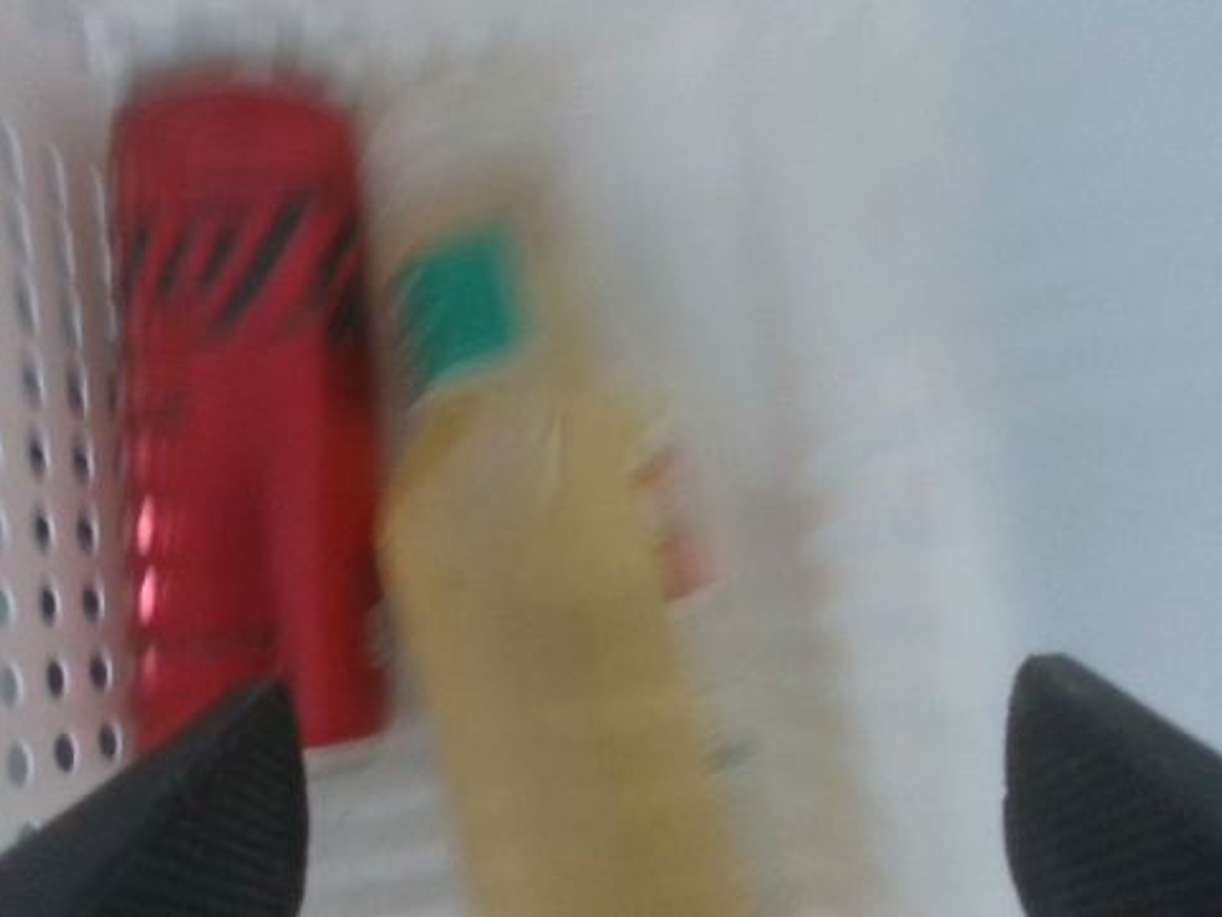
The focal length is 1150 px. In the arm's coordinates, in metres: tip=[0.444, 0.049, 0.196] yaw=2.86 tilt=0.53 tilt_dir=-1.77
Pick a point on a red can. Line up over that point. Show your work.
Red can: pixel (245, 434)
Spot straight below the gripper: (674, 687)
Gap right in the image ≈ -0.091 m
Gap up in the image ≈ 0.058 m
Image right, in the arm's axes = (cos(yaw), sin(yaw)) = (cos(2.86), sin(2.86)) = (-0.961, 0.278)
Image up, in the arm's axes = (-sin(yaw), cos(yaw)) = (-0.278, -0.961)
Move = gap right × image right + gap up × image up = -0.091 × (-0.961, 0.278) + 0.058 × (-0.278, -0.961) = (0.071, -0.081) m
Goal = tip + move = (0.444, 0.049) + (0.071, -0.081) = (0.515, -0.032) m
Distance to move = √(0.071² + (-0.081)²) = 0.108 m
Lined up before the move (within 0.02 m)? 0.108 ≥ 0.02, so no
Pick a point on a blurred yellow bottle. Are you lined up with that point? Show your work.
Blurred yellow bottle: pixel (551, 638)
Spot straight below the gripper: (674, 687)
Gap right in the image ≈ -0.023 m
Gap up in the image ≈ 0.011 m
Image right, in the arm's axes = (cos(yaw), sin(yaw)) = (cos(2.86), sin(2.86)) = (-0.961, 0.278)
Image up, in the arm's axes = (-sin(yaw), cos(yaw)) = (-0.278, -0.961)
Move = gap right × image right + gap up × image up = -0.023 × (-0.961, 0.278) + 0.011 × (-0.278, -0.961) = (0.019, -0.017) m
Goal = tip + move = (0.444, 0.049) + (0.019, -0.017) = (0.463, 0.032) m
Distance to move = √(0.019² + (-0.017)²) = 0.025 m
Lined up (within 0.02 m)? 0.025 ≥ 0.02, so no
